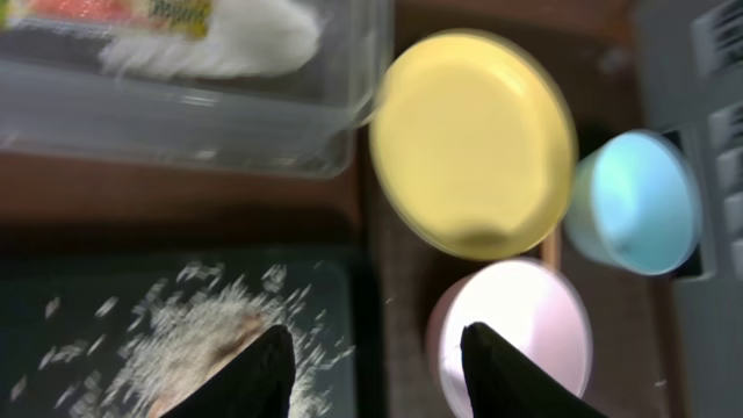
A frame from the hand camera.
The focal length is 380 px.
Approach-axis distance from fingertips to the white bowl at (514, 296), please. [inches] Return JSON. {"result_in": 6.1}
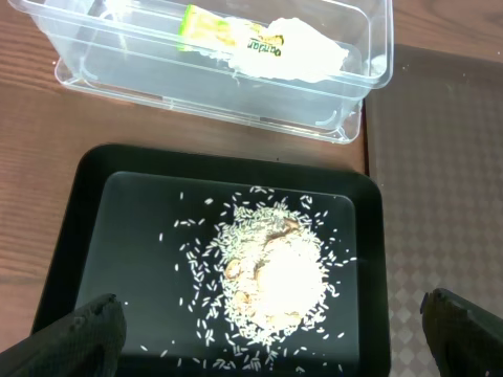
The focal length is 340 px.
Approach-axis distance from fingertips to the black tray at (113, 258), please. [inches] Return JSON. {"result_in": 6.7}
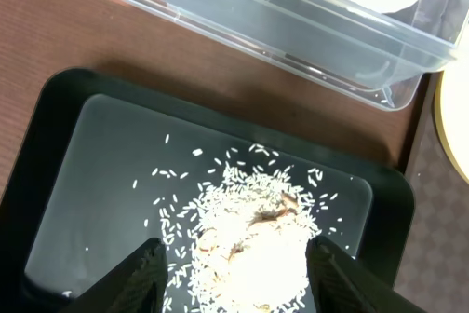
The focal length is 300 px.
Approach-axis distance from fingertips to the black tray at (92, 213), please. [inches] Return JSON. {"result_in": 4.6}
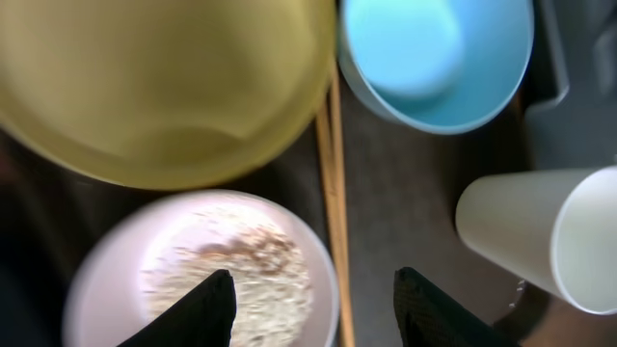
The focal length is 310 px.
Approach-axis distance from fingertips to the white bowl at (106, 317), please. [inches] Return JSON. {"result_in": 1.7}
